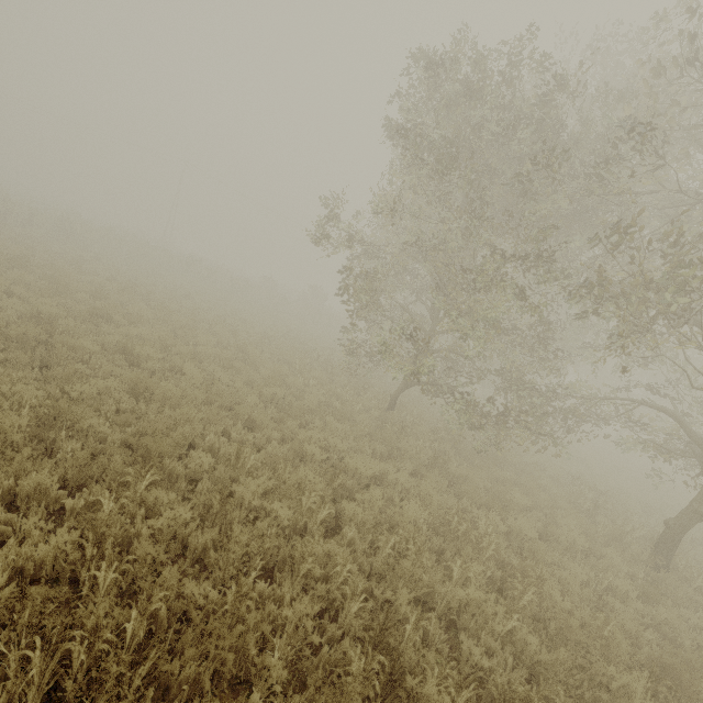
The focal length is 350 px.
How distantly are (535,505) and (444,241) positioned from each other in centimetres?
797

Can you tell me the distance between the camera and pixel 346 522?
5.93 m

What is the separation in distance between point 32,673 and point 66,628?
954mm

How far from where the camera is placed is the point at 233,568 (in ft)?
14.4

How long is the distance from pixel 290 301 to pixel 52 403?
89.1ft

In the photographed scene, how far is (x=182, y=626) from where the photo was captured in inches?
145

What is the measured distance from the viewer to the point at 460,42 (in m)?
9.37

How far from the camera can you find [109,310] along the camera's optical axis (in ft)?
37.6

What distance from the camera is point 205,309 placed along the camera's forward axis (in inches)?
762

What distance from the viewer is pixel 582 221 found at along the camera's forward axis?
1066 cm

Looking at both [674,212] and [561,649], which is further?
[674,212]

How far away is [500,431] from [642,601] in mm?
4721

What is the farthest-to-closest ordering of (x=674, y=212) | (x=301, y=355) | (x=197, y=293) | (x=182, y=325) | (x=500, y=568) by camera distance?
(x=197, y=293) → (x=301, y=355) → (x=182, y=325) → (x=674, y=212) → (x=500, y=568)

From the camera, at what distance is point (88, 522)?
14.4ft

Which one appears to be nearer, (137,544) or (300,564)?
(137,544)

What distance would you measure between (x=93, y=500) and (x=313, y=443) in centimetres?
429

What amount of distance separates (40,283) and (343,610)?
578 inches

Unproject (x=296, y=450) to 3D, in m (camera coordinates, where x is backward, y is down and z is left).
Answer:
(-7.85, 2.22, 1.24)

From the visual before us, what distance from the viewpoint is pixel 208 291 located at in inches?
969

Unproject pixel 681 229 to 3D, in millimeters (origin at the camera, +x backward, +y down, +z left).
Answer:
(-6383, -2224, -5994)

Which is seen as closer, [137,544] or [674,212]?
[137,544]

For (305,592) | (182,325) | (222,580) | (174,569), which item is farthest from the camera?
(182,325)
